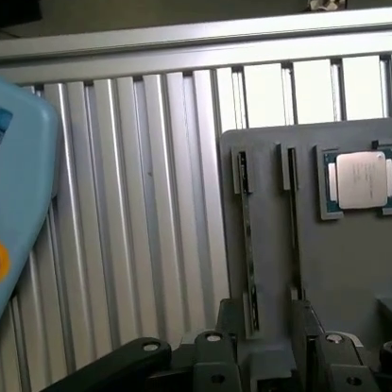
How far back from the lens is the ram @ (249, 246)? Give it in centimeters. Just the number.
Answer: 28
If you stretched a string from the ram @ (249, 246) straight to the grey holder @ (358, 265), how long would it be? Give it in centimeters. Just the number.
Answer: 9
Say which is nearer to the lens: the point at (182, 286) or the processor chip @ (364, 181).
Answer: processor chip @ (364, 181)
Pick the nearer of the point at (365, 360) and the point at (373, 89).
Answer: point at (365, 360)
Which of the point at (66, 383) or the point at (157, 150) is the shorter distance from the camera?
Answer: point at (66, 383)
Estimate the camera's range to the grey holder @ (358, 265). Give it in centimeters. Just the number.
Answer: 29
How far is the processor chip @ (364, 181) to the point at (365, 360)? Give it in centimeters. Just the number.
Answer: 20
